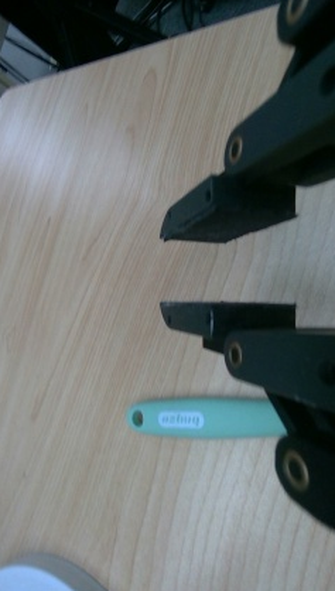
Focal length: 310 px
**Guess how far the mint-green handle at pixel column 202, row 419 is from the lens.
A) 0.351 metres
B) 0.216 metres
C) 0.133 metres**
C) 0.133 metres

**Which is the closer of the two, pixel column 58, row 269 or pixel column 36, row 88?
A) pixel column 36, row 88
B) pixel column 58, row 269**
B) pixel column 58, row 269

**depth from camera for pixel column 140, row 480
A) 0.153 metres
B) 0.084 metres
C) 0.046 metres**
A) 0.153 metres

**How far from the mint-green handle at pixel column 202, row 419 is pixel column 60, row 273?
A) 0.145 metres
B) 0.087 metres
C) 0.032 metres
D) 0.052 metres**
A) 0.145 metres

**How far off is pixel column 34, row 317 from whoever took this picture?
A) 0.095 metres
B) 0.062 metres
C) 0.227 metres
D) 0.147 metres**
C) 0.227 metres

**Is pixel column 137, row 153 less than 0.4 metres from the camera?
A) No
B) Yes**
B) Yes

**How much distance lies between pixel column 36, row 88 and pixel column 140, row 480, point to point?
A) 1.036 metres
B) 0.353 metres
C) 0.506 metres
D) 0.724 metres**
B) 0.353 metres

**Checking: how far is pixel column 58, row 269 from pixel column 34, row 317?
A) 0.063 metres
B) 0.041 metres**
B) 0.041 metres

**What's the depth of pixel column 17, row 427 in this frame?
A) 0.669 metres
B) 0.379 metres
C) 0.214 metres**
C) 0.214 metres

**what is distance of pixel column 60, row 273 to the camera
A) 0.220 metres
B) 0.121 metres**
A) 0.220 metres

